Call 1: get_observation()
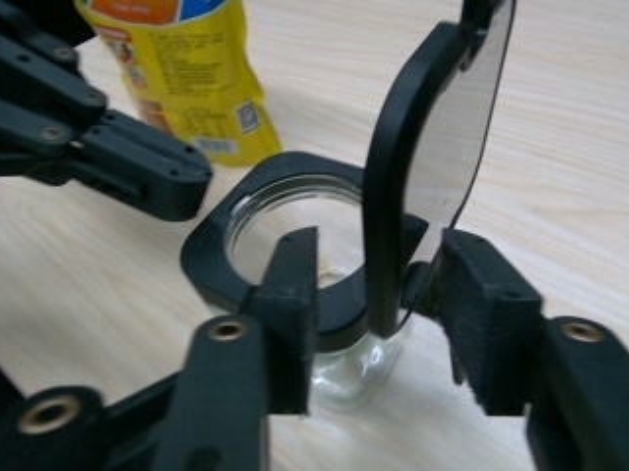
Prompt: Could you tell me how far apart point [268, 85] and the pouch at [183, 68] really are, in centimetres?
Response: 13.3 centimetres

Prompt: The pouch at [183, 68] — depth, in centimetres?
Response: 25.6 centimetres

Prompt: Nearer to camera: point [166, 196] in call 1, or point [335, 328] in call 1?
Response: point [335, 328] in call 1

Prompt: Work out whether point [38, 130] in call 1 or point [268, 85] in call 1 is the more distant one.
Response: point [268, 85] in call 1

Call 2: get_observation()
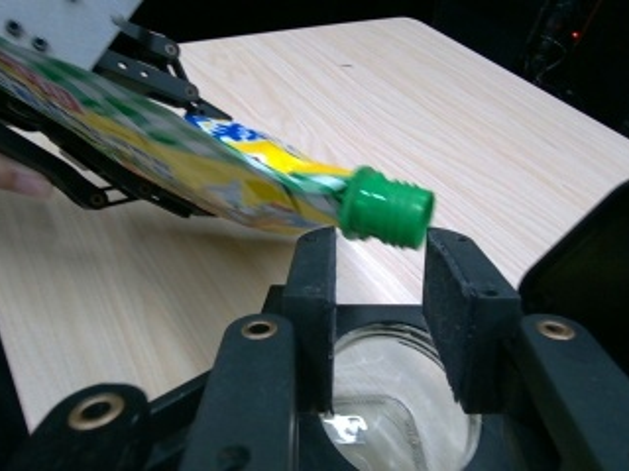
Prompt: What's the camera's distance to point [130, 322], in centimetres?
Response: 24.2 centimetres

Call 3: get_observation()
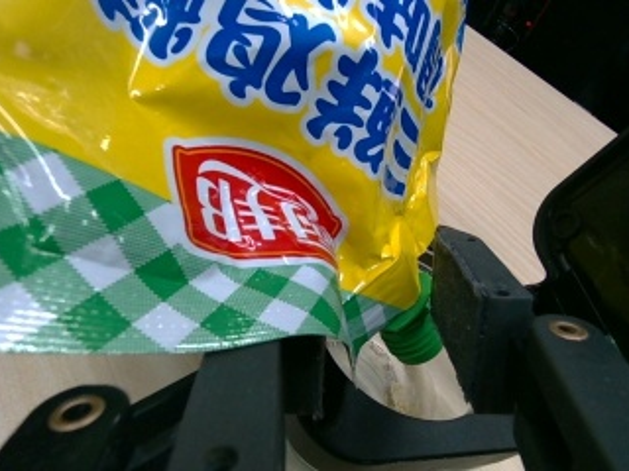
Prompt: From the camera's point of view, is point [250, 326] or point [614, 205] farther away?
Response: point [614, 205]

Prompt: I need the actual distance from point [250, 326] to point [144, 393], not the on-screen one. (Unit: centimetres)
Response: 12.2 centimetres

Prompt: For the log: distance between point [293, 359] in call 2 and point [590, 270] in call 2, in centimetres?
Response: 11.7 centimetres

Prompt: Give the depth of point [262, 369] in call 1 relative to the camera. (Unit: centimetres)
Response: 6.2 centimetres

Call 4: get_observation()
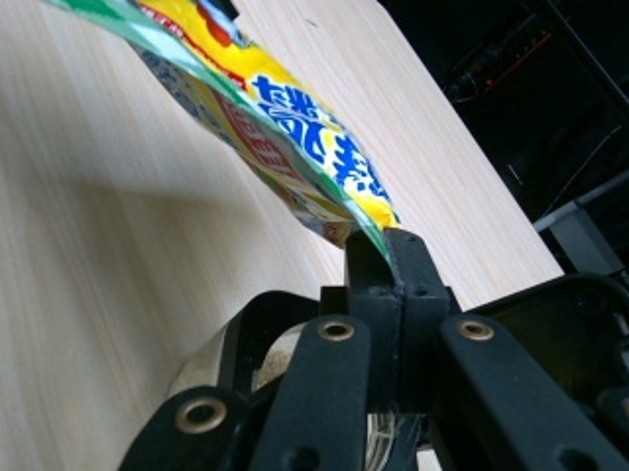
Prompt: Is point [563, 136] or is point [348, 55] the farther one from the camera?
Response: point [563, 136]

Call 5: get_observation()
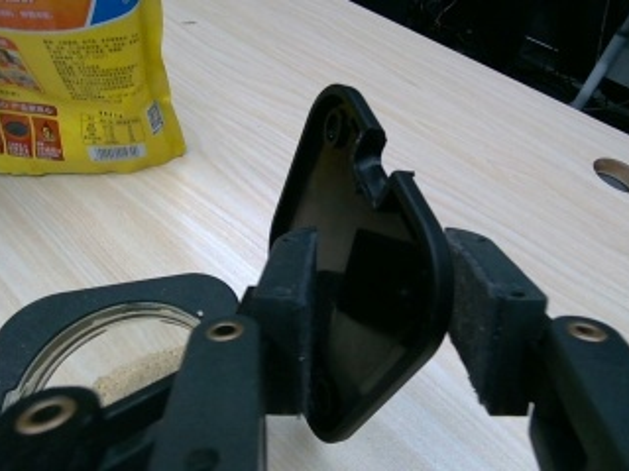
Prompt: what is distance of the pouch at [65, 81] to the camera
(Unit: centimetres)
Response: 25.1 centimetres

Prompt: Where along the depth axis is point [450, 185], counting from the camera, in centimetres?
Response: 33.3 centimetres

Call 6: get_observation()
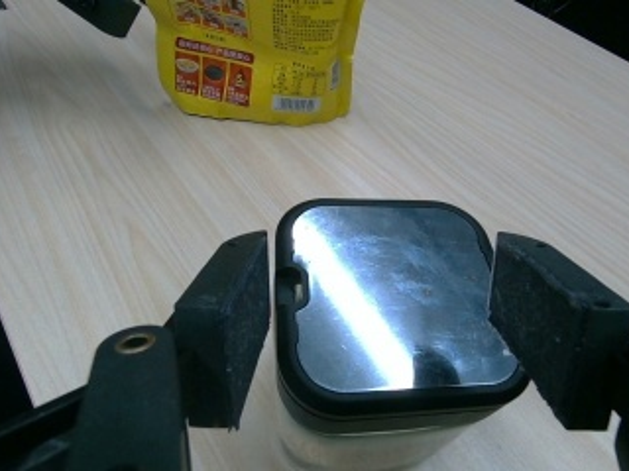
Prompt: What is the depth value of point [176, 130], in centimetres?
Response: 29.9 centimetres

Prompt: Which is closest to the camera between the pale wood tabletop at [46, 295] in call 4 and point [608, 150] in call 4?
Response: the pale wood tabletop at [46, 295] in call 4

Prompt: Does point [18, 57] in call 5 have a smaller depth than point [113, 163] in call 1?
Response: no

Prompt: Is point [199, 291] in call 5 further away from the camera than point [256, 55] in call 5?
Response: no

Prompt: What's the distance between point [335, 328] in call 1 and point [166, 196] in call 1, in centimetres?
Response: 7.1 centimetres

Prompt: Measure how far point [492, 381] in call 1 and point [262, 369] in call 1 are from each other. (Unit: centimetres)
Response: 4.2 centimetres

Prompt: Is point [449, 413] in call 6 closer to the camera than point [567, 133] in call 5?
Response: yes

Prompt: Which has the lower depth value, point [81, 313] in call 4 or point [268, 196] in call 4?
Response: point [81, 313] in call 4

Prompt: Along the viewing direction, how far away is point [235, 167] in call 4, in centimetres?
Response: 29.6 centimetres

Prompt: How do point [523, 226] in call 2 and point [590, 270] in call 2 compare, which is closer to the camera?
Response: point [590, 270] in call 2

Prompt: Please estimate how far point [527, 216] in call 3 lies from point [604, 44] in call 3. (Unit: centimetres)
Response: 156.2 centimetres

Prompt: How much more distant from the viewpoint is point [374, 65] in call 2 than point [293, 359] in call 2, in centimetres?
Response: 44.7 centimetres

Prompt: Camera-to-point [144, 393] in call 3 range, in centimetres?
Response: 16.6 centimetres

